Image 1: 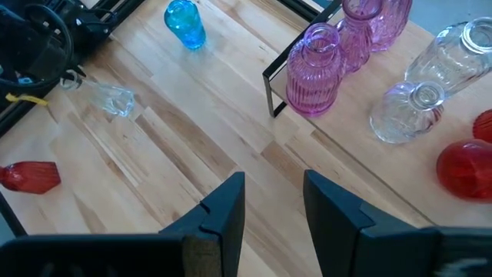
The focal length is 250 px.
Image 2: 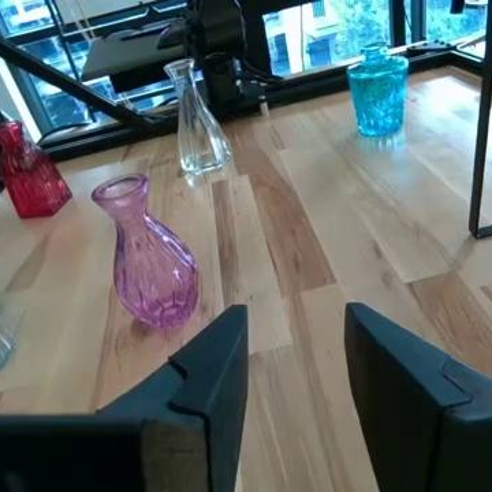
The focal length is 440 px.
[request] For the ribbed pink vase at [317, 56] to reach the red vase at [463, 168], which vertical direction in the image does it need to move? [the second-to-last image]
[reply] Down
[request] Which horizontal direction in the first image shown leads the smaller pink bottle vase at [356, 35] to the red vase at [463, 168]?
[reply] Right
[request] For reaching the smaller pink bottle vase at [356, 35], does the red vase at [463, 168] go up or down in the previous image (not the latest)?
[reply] Up
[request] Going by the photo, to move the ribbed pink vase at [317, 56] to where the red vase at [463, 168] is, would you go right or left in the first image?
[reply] Right
